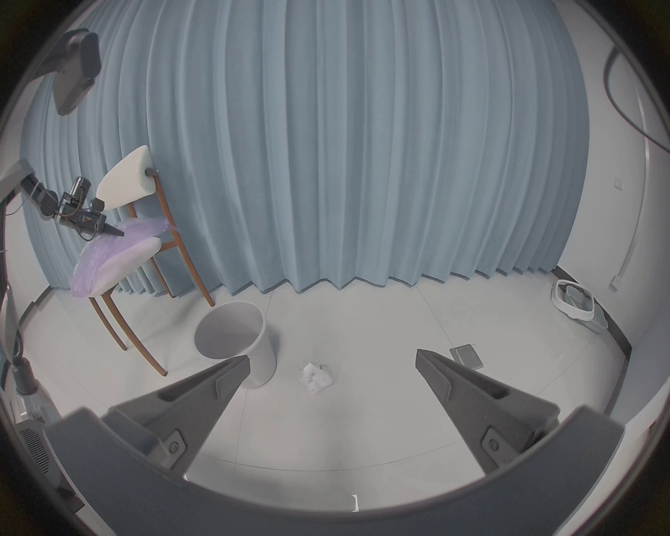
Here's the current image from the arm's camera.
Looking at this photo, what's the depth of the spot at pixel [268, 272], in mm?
857mm.
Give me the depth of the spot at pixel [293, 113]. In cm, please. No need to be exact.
49cm.
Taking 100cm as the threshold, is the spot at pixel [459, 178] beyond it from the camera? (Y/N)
N.
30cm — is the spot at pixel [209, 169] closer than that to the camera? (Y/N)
N.
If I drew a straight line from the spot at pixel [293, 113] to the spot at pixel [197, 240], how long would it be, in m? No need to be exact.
0.70m.
